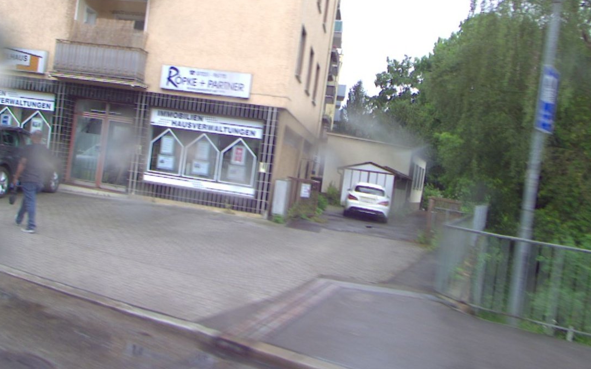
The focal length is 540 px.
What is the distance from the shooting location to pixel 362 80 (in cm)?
5702

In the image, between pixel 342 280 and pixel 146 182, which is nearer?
pixel 342 280

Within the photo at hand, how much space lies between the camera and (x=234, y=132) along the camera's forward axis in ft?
50.2

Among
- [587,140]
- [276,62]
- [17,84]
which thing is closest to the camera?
[276,62]

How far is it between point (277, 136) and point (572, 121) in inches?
460

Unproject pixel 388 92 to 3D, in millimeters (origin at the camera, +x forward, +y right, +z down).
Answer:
(67458, 11417, -10923)

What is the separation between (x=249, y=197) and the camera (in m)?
15.2

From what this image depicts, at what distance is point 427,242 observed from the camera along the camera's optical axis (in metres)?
15.3

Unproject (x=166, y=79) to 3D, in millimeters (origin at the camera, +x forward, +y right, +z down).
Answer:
(15112, -3679, -2882)

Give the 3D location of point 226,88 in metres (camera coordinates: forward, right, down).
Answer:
(14.92, -1.93, -2.58)

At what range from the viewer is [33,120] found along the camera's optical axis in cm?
1952

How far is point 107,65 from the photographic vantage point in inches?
589

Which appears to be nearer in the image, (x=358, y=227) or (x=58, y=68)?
(x=58, y=68)

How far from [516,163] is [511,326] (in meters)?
10.1

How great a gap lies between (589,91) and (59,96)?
18074mm

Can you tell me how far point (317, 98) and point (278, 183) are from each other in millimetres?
8138

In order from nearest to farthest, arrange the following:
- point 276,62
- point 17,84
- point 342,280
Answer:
point 342,280
point 276,62
point 17,84

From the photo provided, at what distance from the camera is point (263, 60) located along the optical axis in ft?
48.9

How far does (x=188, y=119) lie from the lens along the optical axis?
50.7 ft

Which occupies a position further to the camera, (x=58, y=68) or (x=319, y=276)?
(x=58, y=68)

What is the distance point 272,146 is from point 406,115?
136 ft

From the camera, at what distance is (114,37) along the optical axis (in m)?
15.0

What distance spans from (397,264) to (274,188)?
6101 mm
